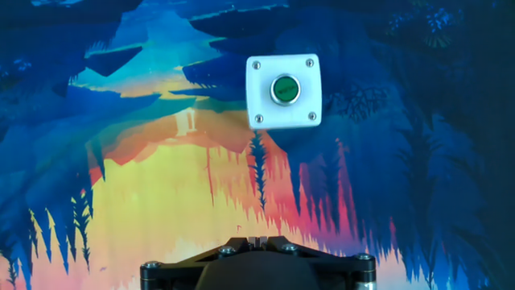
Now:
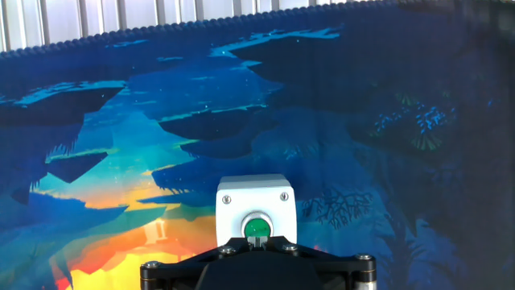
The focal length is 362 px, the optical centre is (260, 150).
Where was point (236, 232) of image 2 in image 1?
[265, 98]
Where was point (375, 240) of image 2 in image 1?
[394, 134]
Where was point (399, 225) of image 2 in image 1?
[416, 119]
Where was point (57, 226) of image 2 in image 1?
[93, 118]
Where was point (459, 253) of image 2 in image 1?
[476, 148]
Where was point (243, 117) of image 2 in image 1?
[267, 16]
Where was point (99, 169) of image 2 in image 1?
[134, 63]
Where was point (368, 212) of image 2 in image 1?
[387, 107]
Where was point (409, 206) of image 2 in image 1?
[425, 101]
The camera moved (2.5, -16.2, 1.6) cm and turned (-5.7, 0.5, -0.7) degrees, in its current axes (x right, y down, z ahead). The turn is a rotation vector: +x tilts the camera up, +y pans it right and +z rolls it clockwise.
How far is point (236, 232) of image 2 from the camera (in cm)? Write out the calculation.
Match in image 1: (265, 98)
Lens distortion: small
Without the rotation = (265, 98) rotated by (5.7, -0.5, 0.7) degrees = (263, 61)
Disparity in y = 61 - 232 = -171 px
Pixels from centre = 61 - 150 = -89 px
Depth = (focal length × move down - pixels from centre × move ahead) / disparity = (362 × (-16.2) - (-89) × 1.6) / (-171) = (-5864.4 - (-142.4)) / (-171) = -5722 / (-171) = 33.5 cm
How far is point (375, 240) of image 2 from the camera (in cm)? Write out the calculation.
Match in image 1: (394, 134)
Lens distortion: small
Without the rotation = (394, 134) rotated by (5.7, -0.5, 0.7) degrees = (392, 99)
Disparity in y = 99 - 240 = -141 px
Pixels from centre = 99 - 150 = -51 px
Depth = (focal length × move down - pixels from centre × move ahead) / disparity = (362 × (-16.2) - (-51) × 1.6) / (-141) = (-5864.4 - (-81.6)) / (-141) = -5782.8 / (-141) = 41.0 cm
